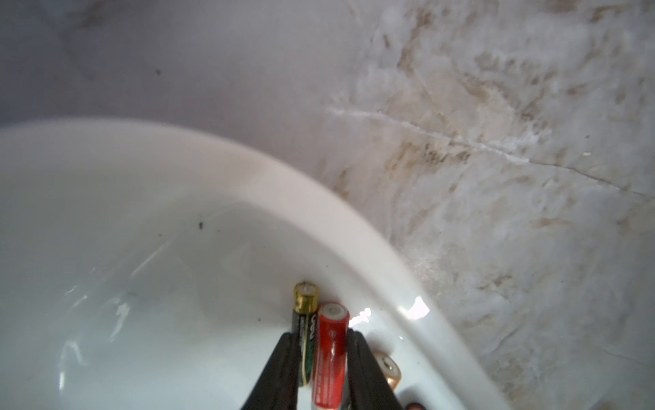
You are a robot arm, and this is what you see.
### What depth does the camera see the red battery at pixel [332, 362] at? Use a full sentence.
As far as I can tell, the red battery at pixel [332, 362] is 0.09 m from the camera.

